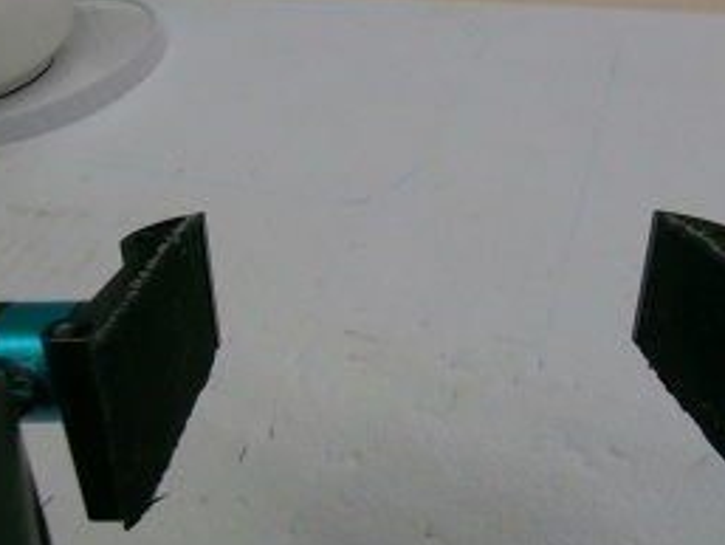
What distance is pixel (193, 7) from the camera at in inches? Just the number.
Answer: 17.4
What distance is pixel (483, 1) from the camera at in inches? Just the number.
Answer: 15.2
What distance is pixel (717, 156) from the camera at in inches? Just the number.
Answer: 9.9
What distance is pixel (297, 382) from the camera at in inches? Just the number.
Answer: 8.0
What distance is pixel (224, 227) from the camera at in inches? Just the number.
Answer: 10.4
